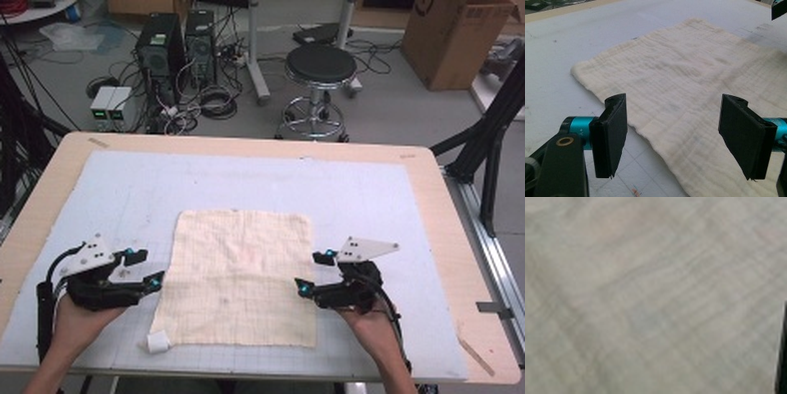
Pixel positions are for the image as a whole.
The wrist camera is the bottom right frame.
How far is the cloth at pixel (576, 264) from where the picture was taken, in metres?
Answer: ~0.209 metres
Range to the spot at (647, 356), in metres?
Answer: ~0.175 metres
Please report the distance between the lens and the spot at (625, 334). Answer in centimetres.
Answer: ~18.1 centimetres
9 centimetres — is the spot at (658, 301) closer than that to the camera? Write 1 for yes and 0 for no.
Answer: 0
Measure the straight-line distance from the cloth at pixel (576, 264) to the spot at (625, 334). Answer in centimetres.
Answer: ~4.8 centimetres
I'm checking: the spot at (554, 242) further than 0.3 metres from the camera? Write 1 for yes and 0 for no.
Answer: 0
